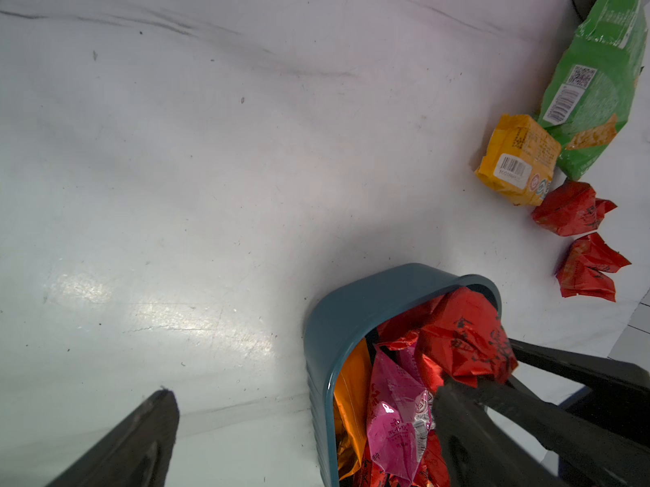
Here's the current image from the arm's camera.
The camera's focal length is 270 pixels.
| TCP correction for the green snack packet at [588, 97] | right 25.3 centimeters; up 8.7 centimeters |
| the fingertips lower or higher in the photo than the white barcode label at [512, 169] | lower |
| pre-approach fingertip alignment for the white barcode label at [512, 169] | right 18.8 centimeters; up 3.6 centimeters |
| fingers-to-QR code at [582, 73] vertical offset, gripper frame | up 10.4 centimeters |
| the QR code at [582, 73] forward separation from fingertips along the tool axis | 20.2 centimeters |
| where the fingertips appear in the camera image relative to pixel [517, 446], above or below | above |
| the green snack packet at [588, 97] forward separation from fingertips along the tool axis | 19.5 centimeters |
